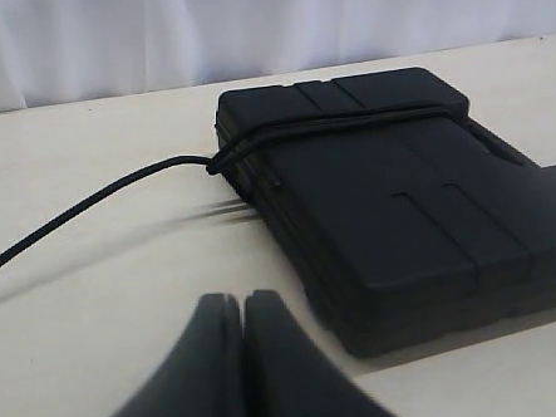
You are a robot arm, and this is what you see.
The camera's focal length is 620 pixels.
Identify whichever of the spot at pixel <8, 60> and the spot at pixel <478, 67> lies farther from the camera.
the spot at pixel <478, 67>
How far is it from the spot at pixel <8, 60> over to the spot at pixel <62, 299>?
about 32.2 centimeters
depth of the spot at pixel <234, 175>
about 51.6 centimeters
